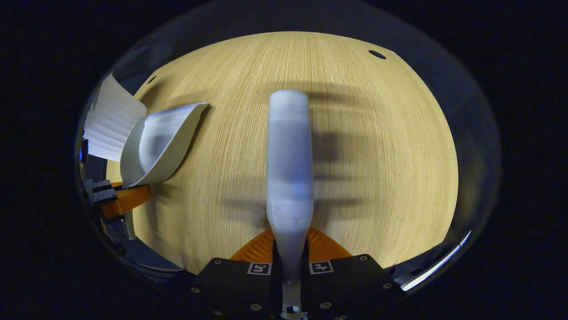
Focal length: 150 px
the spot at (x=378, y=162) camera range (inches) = 5.8
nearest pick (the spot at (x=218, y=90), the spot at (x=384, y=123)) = spot at (x=384, y=123)
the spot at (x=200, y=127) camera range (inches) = 7.1
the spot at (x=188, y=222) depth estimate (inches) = 6.2
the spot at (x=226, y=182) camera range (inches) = 6.4
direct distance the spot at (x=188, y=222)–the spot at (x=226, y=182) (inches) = 4.0
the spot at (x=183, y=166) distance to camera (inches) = 6.8
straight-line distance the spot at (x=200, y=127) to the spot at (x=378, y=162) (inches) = 9.8
